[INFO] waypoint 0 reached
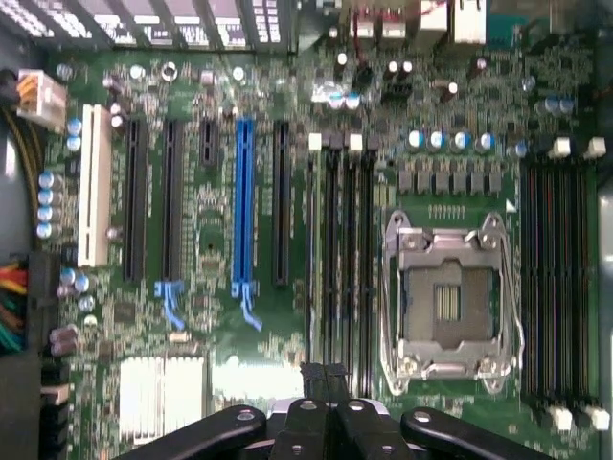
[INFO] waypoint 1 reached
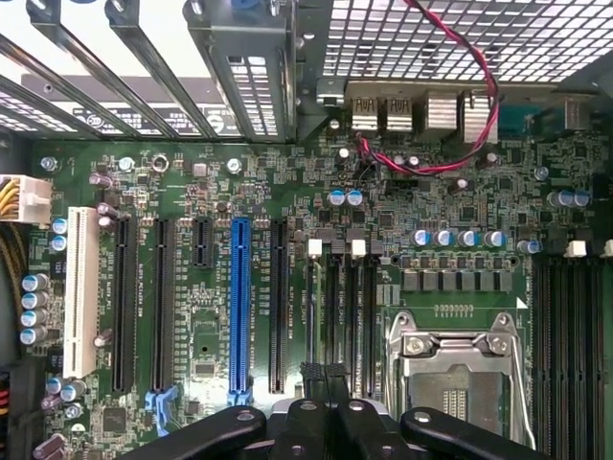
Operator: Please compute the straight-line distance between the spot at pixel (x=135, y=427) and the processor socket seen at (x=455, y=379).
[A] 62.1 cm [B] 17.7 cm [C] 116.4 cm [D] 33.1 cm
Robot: [B]
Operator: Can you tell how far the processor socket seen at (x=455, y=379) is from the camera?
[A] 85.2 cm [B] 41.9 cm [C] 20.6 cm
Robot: [C]
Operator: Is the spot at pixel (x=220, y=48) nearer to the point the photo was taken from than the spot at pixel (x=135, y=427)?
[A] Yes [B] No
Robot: [A]
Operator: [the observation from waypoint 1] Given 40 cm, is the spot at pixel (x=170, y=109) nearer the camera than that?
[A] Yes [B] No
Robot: [A]
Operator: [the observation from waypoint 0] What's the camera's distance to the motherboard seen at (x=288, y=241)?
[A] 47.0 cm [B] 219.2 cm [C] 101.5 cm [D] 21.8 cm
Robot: [D]
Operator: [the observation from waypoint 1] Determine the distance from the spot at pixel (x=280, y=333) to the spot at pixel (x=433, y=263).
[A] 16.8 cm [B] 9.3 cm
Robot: [B]
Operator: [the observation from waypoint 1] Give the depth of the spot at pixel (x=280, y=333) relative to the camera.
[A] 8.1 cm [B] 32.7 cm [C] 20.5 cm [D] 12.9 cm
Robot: [C]
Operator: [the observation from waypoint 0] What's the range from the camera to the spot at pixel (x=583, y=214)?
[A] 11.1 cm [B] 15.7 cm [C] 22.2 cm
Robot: [C]
